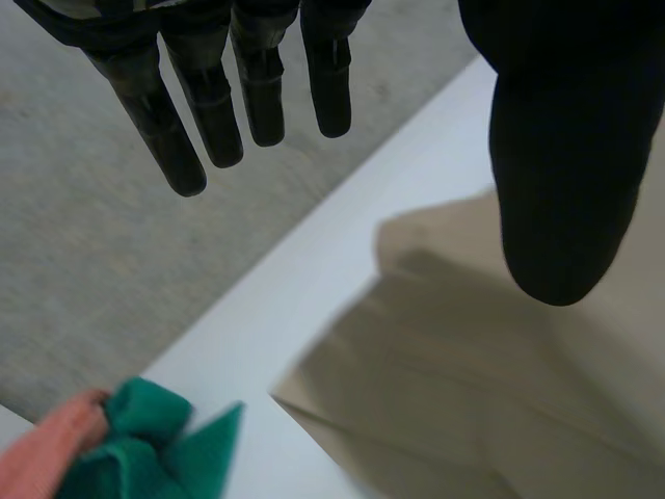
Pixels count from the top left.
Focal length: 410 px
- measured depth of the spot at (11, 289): 0.577 m
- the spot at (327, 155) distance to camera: 0.713 m
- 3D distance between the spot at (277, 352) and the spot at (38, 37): 0.525 m
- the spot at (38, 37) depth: 0.536 m
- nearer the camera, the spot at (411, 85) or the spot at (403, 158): The spot at (403, 158)
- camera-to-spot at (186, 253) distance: 0.656 m
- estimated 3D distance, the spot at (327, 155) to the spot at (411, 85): 0.209 m
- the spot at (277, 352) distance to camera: 0.413 m
